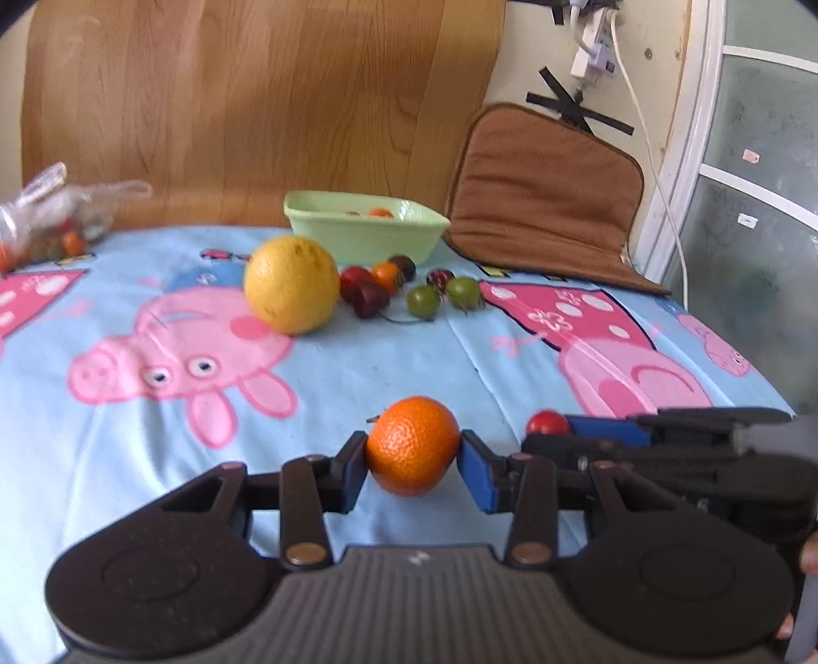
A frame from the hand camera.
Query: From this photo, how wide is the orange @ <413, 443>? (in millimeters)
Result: ~31 mm.
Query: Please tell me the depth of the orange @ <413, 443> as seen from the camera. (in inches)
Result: ~5.1 in.
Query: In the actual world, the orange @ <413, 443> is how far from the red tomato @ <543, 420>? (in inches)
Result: ~3.5 in.
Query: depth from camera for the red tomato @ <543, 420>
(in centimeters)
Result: ~18.8 cm.
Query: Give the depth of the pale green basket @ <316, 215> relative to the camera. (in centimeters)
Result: ~32.1 cm.
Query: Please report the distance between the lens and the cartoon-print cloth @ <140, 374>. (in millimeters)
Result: ~180 mm.
